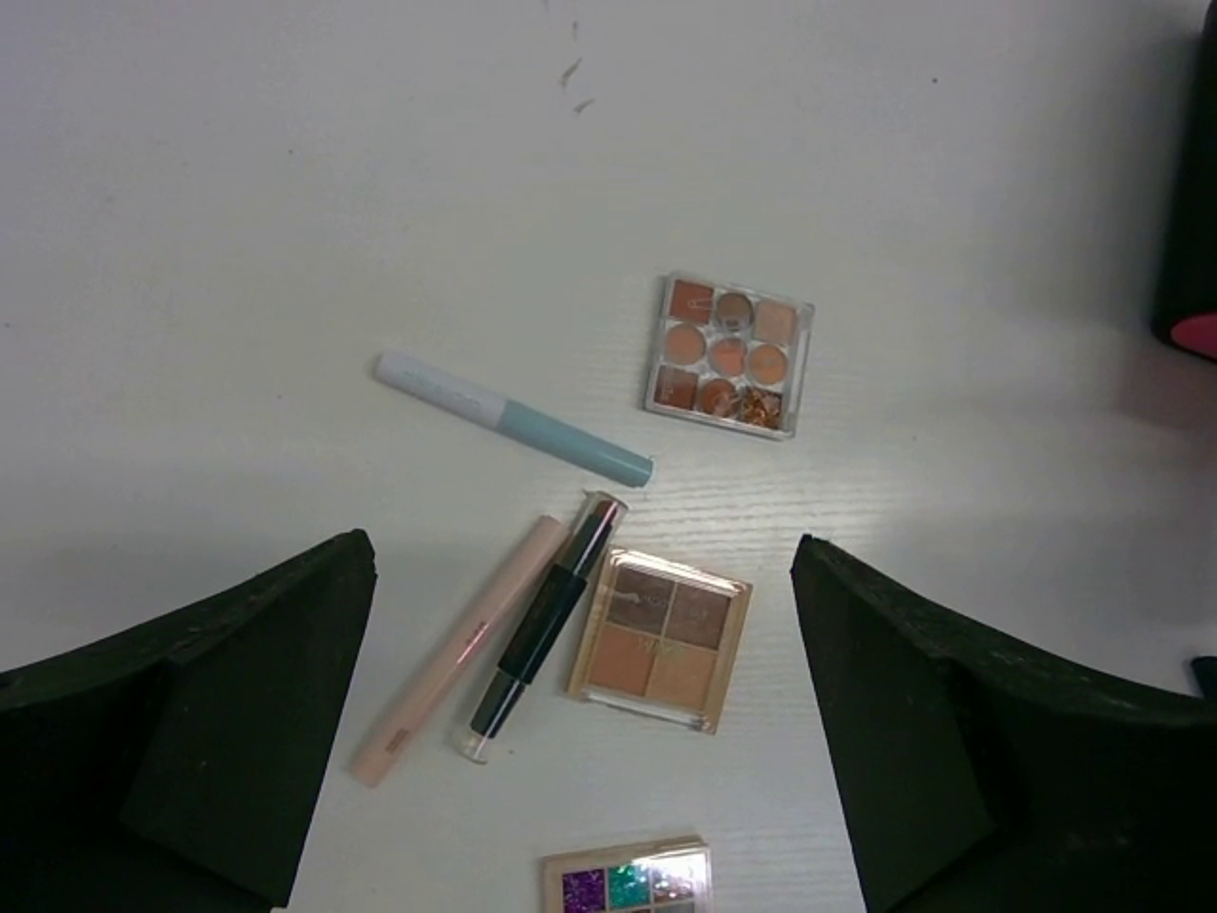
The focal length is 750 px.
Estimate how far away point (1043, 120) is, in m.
0.39
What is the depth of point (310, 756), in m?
0.12
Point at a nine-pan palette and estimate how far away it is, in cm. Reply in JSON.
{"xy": [729, 360], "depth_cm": 34.2}
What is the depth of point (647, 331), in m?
0.34
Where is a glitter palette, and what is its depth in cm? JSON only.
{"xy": [643, 875], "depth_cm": 31.6}
